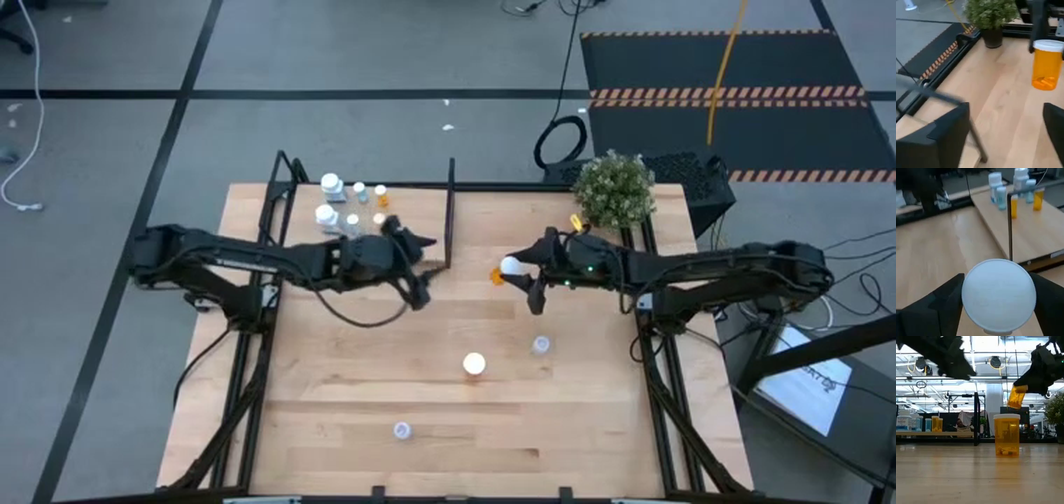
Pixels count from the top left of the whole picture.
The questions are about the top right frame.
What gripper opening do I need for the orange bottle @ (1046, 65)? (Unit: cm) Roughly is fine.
4 centimeters.

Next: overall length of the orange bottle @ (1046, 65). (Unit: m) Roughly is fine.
0.07 meters.

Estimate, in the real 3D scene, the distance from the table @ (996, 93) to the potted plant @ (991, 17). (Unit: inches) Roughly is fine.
8 inches.

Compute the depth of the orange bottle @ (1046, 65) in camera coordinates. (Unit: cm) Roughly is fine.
21 centimeters.

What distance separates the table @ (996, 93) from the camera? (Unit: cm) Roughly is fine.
40 centimeters.

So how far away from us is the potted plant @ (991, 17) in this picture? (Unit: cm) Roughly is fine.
42 centimeters.

